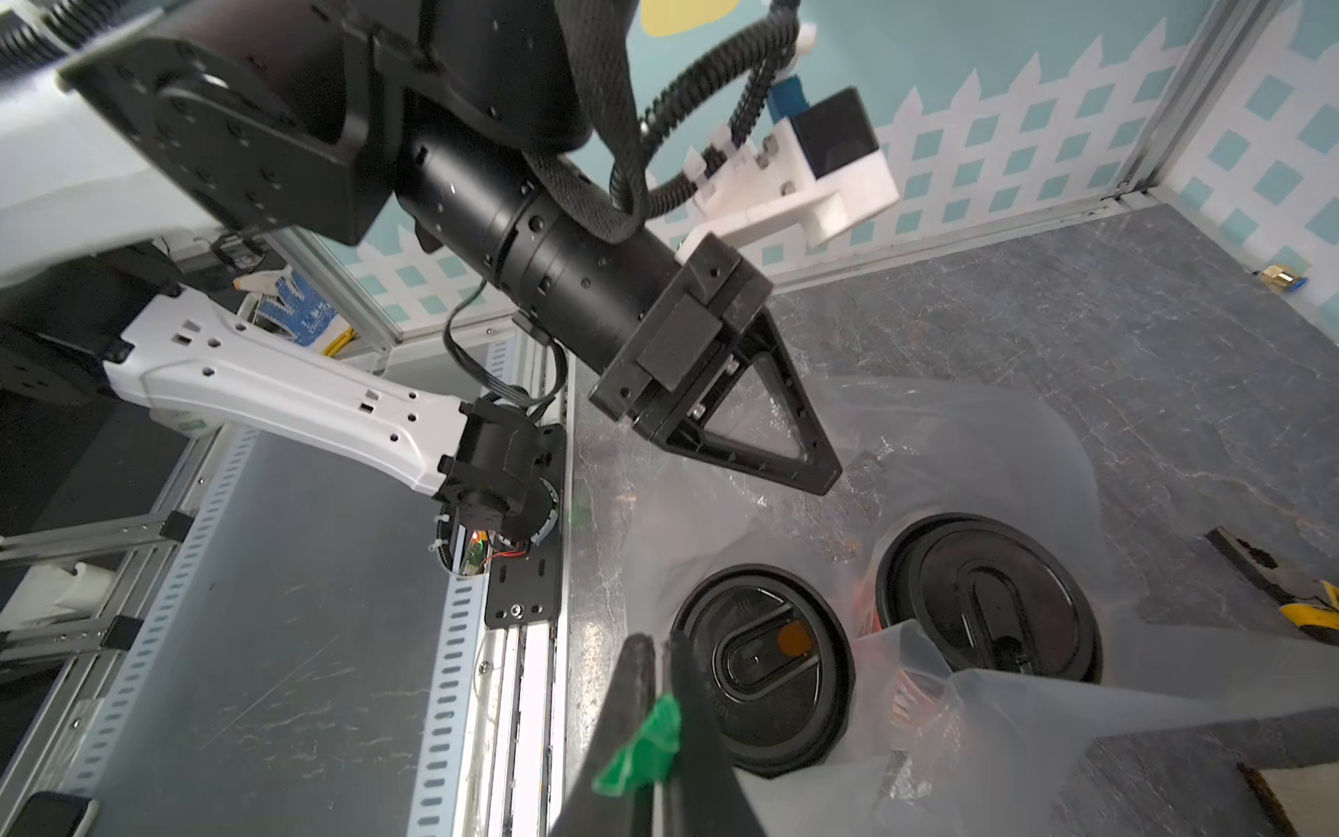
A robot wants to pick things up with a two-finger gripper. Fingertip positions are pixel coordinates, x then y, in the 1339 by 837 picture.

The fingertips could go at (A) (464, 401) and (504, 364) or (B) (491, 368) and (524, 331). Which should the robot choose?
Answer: A

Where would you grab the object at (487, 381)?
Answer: [[456, 391], [487, 356]]

